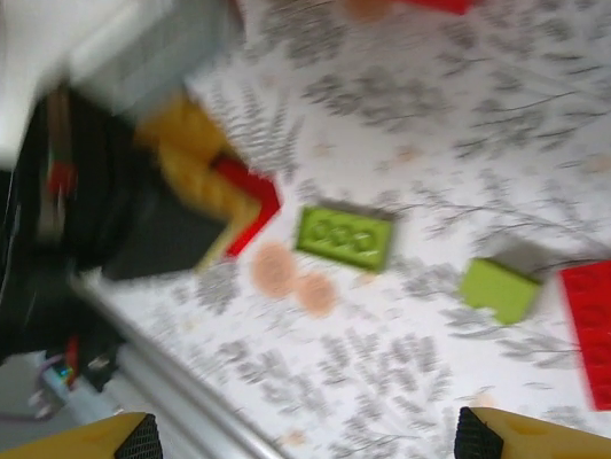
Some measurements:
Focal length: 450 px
my fingertips and the small green brick near (357,240), less than 10cm apart?
A. Yes
B. No
B
